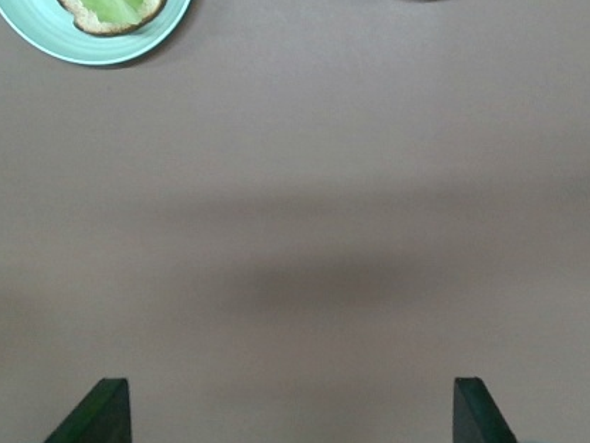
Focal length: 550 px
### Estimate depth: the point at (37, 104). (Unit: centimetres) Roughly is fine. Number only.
55

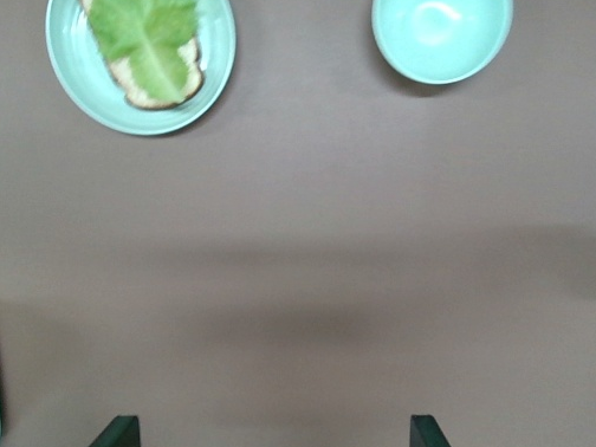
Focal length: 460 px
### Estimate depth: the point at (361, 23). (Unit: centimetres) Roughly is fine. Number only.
52

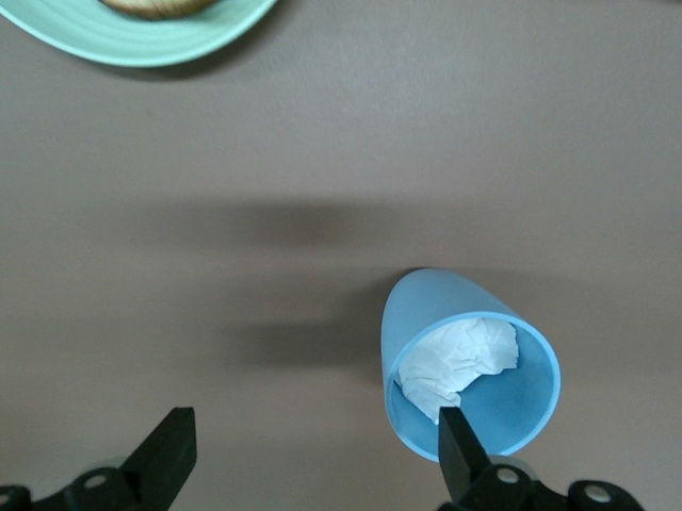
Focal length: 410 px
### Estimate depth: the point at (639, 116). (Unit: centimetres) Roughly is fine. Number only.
25

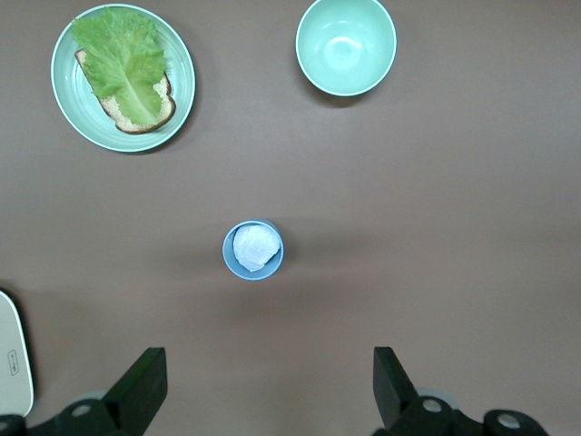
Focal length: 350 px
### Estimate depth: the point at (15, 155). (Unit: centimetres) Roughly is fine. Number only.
53

